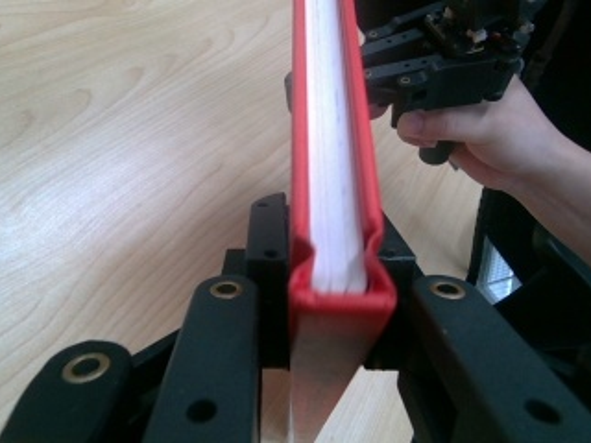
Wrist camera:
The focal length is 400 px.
Pixel x=307, y=200 and pixel x=61, y=205 differ in depth, and the closer of them is pixel x=307, y=200.
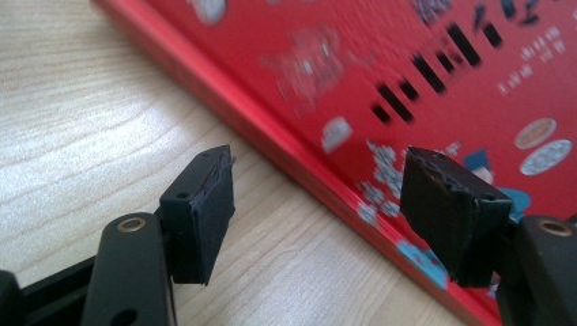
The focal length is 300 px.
Pixel x=528, y=80 and pixel x=483, y=239 differ in depth, and the closer of them is pixel x=483, y=239.
